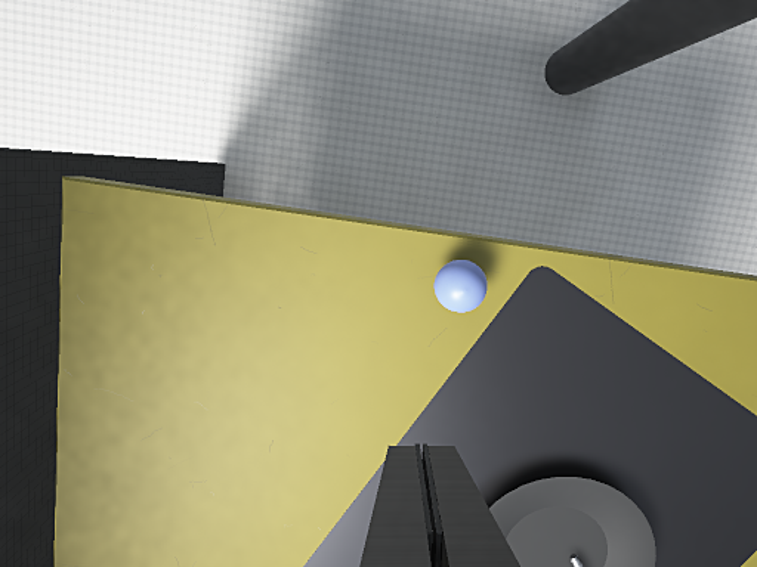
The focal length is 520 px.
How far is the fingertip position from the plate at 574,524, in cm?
38.5 cm
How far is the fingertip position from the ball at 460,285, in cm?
24.7 cm
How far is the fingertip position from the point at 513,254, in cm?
29.5 cm
